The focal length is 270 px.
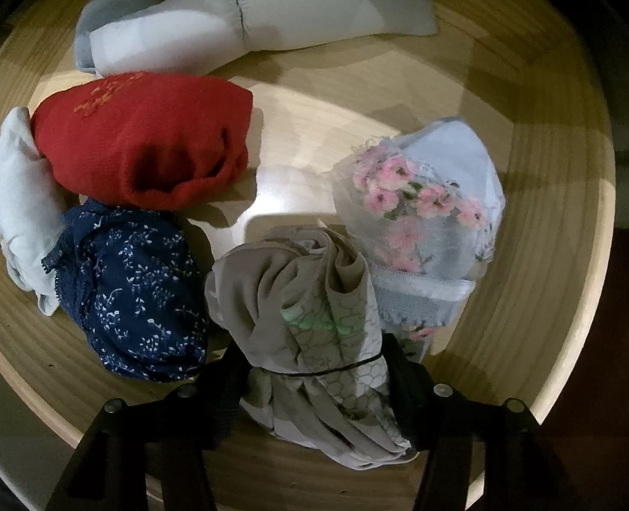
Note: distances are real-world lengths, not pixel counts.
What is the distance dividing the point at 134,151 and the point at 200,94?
0.037 meters

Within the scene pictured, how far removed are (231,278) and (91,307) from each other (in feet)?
0.263

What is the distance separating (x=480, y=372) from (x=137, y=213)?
0.186 meters

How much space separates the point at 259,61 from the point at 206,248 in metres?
0.117

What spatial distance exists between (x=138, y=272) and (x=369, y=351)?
0.313ft

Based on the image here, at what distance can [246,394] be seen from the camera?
88 mm

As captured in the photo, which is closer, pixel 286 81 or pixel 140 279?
pixel 140 279

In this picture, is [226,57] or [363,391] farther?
[226,57]

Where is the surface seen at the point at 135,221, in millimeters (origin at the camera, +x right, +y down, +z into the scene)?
(-79, -17, 98)

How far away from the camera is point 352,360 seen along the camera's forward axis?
0.080 m

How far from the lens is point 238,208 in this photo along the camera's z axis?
0.445 ft

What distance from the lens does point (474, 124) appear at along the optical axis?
13.4cm

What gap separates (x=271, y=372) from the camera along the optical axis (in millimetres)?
85

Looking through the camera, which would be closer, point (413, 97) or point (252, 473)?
point (252, 473)

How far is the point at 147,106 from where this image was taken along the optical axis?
0.258ft

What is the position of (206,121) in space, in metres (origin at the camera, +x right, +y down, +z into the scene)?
(-0.045, -0.057, 0.095)

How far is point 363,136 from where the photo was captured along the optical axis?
0.134 meters

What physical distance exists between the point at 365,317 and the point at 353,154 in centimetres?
9.1

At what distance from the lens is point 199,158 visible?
0.327ft

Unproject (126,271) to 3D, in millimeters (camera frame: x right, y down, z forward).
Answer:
(-80, 6, 92)

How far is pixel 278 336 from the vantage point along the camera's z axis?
0.081 m
